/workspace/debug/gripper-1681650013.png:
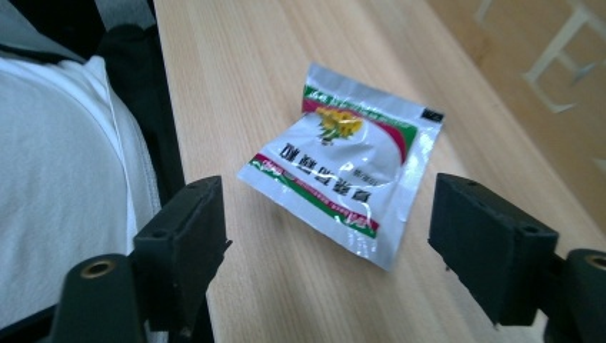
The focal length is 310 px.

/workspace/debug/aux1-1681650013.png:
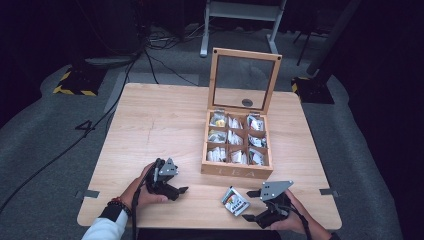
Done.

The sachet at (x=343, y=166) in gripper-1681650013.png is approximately 6.6cm in width.
